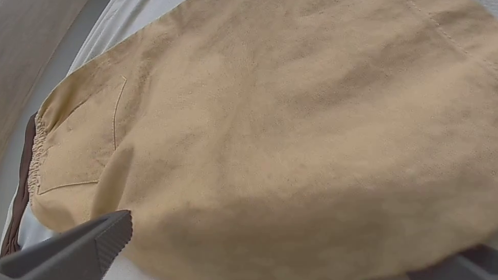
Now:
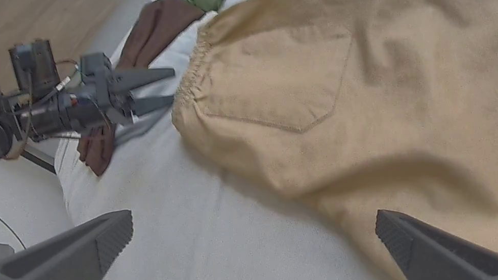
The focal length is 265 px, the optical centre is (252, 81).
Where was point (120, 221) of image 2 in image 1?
on the gripper
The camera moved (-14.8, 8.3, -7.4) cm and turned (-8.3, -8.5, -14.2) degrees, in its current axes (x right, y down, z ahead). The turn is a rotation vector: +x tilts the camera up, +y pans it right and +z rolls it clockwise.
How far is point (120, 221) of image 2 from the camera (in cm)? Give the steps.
Match in image 1: it moves with the camera, so can't triangulate
Depth by eye ≈ 8.1 cm
